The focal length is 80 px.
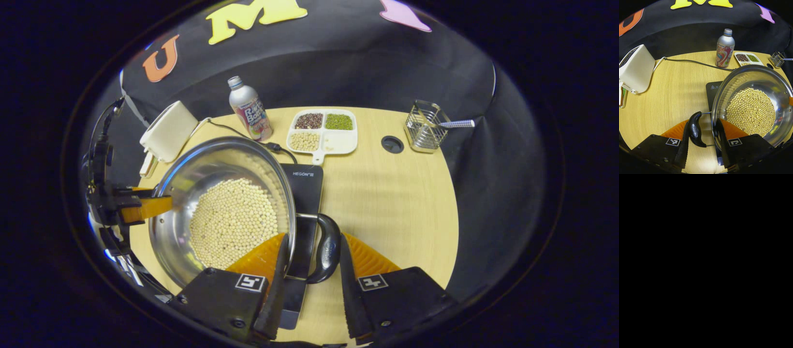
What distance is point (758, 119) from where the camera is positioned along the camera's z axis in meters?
0.160

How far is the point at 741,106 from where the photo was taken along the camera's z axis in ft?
0.610

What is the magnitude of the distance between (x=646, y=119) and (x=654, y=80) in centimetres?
19.4

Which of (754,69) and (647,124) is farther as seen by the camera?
(647,124)

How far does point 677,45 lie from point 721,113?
0.442 metres

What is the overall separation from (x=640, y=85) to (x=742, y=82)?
346 millimetres

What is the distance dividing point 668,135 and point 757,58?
490 millimetres

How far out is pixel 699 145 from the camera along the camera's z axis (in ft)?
0.295

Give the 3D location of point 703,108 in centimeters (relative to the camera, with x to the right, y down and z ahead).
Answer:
(-0.7, 7.7, 23.5)

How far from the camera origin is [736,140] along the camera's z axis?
0.061m

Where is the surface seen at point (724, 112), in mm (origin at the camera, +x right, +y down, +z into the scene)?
(47, 73, 179)

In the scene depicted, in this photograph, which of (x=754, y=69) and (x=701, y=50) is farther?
(x=701, y=50)

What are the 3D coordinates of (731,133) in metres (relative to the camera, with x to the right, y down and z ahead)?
(0.035, 0.070, 0.082)

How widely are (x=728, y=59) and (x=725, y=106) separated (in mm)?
193

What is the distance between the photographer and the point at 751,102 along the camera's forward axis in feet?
0.621

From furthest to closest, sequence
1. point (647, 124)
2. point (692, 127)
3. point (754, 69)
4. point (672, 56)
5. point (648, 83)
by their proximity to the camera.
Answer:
1. point (672, 56)
2. point (648, 83)
3. point (647, 124)
4. point (754, 69)
5. point (692, 127)

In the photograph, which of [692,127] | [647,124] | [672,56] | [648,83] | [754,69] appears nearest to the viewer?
[692,127]

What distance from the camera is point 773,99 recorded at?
0.180m

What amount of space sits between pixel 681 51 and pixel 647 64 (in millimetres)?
217

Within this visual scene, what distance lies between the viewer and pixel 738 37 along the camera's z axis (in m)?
0.381

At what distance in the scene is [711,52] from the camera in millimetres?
380

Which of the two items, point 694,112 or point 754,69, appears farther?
point 694,112

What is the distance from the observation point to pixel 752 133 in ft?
0.464
